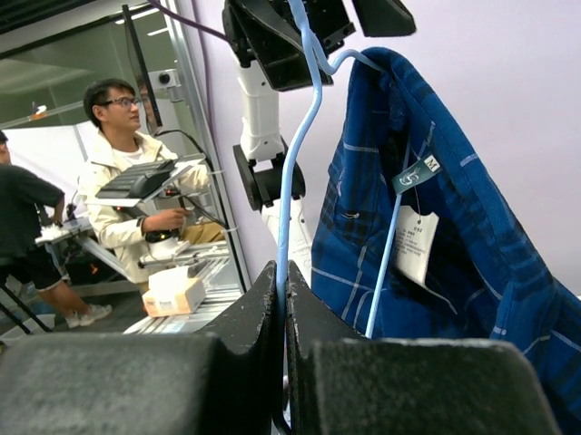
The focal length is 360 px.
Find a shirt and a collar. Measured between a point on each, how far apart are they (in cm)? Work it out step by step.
Shirt: pixel (23, 190), depth: about 231.5 cm
Collar: pixel (102, 154), depth: about 152.7 cm
Gap across the image: about 95.0 cm
Depth gap = 231.5 - 152.7 = 78.8 cm
Total distance = sqrt(gap across the image^2 + depth gap^2) = sqrt(95.0^2 + 78.8^2) = 123.4 cm
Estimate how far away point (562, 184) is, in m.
0.685
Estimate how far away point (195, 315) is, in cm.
93.6
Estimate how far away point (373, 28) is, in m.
0.301
